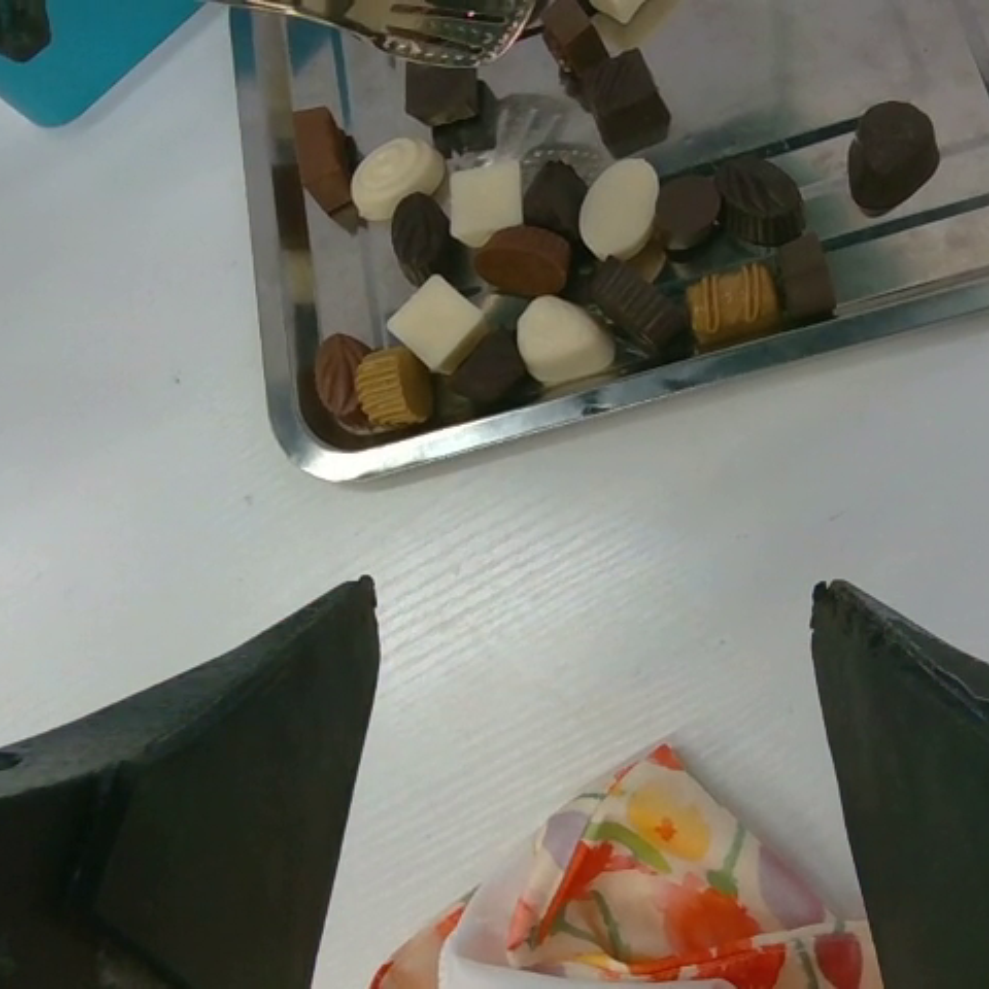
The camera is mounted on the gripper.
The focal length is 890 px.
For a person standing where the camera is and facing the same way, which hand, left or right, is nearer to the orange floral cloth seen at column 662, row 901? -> right
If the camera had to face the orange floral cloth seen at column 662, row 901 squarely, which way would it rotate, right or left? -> right
